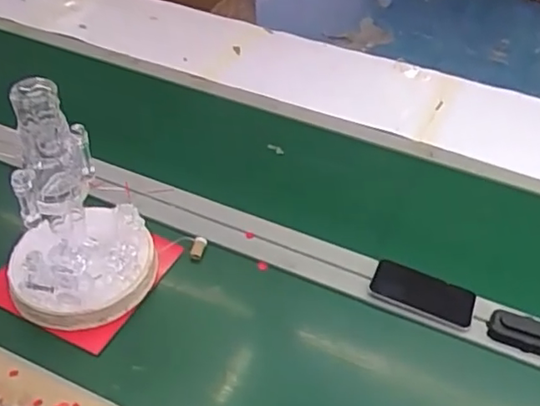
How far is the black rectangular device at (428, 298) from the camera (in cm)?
91.6
